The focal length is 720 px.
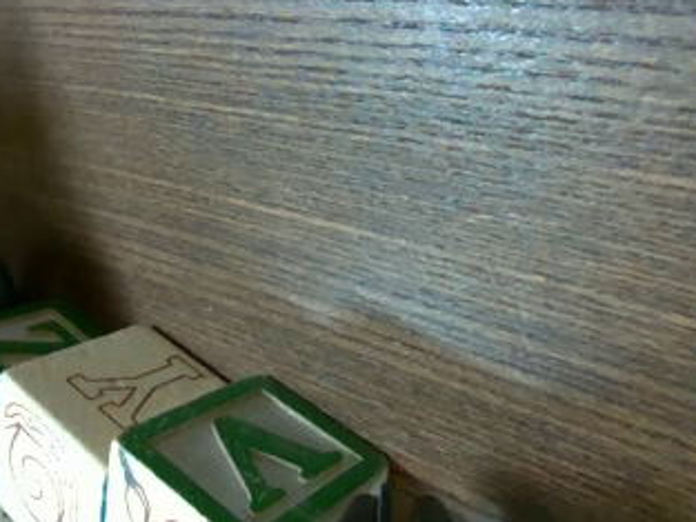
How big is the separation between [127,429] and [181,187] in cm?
4.4

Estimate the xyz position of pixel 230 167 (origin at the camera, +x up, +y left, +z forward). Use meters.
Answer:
(0.015, 0.019, 0.121)

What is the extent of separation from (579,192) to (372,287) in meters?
0.035

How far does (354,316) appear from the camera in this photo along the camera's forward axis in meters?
0.110

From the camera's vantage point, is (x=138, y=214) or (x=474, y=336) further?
(x=138, y=214)

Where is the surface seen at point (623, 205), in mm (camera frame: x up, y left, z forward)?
(6, -32, 80)

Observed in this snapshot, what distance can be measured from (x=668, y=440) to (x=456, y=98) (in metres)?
0.049

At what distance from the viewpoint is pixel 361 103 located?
3.99 inches

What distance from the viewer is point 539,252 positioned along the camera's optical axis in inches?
3.48

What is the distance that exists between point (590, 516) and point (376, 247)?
4.6 centimetres

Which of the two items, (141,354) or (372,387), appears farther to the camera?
(141,354)

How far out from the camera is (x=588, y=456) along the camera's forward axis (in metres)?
0.089

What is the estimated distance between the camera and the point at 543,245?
0.288 feet

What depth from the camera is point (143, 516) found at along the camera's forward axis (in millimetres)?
101

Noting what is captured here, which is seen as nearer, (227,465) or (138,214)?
(227,465)

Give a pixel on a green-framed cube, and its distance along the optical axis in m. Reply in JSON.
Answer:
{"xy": [239, 500], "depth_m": 0.097}

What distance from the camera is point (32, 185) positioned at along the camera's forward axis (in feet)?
0.532

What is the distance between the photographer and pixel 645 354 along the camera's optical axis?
0.269 feet
